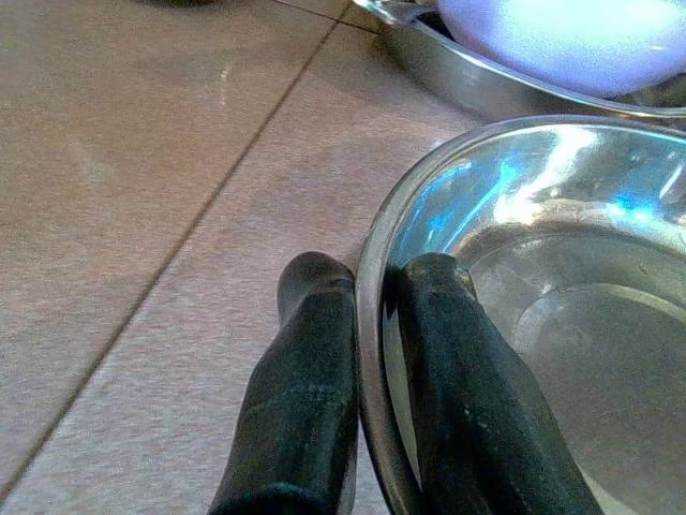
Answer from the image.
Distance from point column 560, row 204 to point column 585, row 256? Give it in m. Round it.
Close to 0.02 meters.
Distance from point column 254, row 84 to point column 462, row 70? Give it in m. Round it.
Close to 0.09 meters.
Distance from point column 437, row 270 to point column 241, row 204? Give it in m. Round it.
Close to 0.08 meters.
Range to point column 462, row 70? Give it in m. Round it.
It's about 0.18 meters away.
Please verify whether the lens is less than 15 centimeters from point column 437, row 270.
Yes
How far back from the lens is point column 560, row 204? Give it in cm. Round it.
15 centimeters from the camera.
